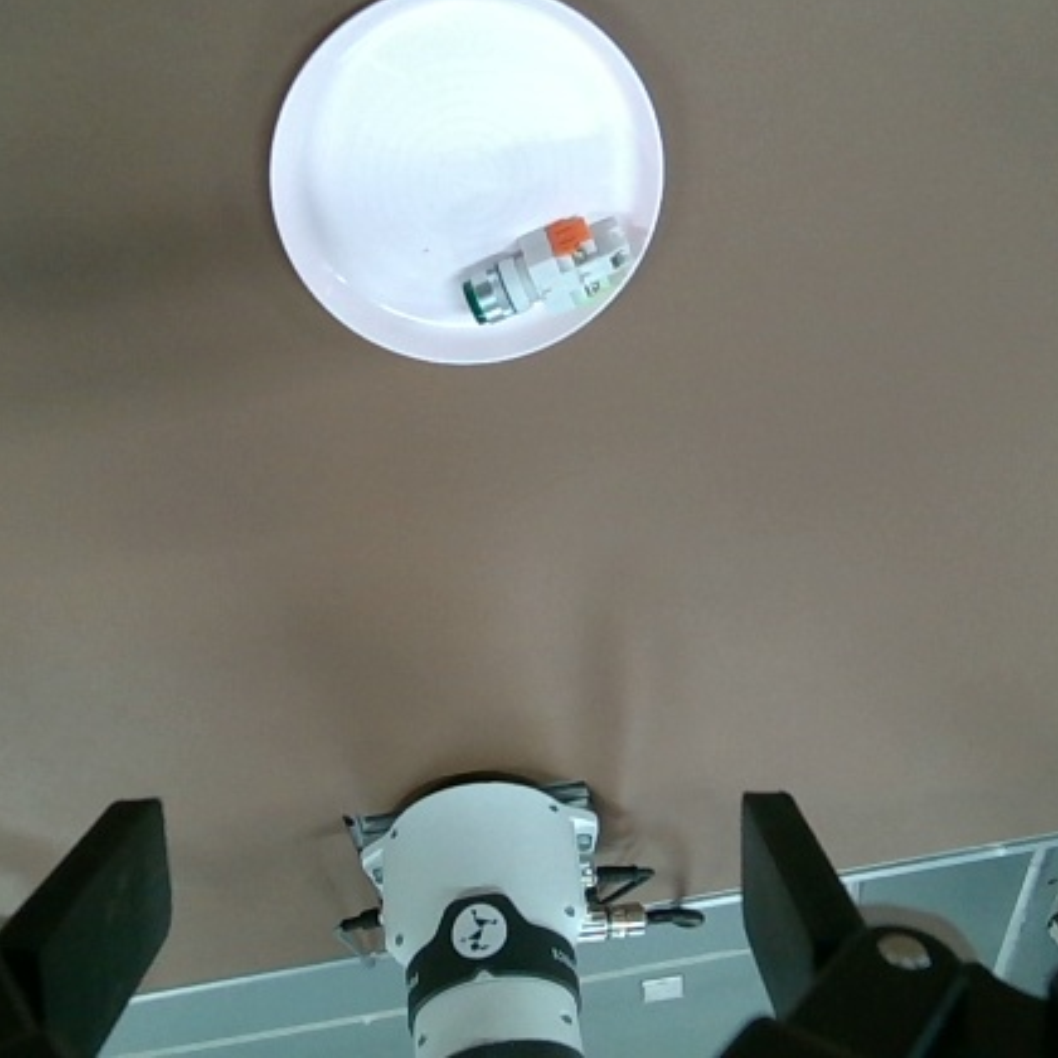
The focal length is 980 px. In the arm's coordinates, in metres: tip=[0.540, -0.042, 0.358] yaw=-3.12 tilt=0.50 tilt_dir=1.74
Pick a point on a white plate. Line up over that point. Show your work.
White plate: pixel (467, 114)
Going straight down, the gripper lands at: (424, 150)
Error right in the picture ≈ 0.021 m
Error up in the picture ≈ 0.016 m
Picture right, in the arm's axes = (cos(yaw), sin(yaw)) = (cos(-3.12), sin(-3.12)) = (-1.000, -0.022)
Picture up, in the arm's axes = (-sin(yaw), cos(yaw)) = (0.022, -1.000)
Move = error right * picture right + error up * picture up = 0.021 * (-1.000, -0.022) + 0.016 * (0.022, -1.000) = (-0.021, -0.016) m
New position = tip + move = (0.540, -0.042) + (-0.021, -0.016) = (0.519, -0.058) m
Length of the move = sqrt((-0.021)^2 + (-0.016)^2) = 0.026 m
Lined up already (within 0.02 m)? 0.026 >= 0.02, so no
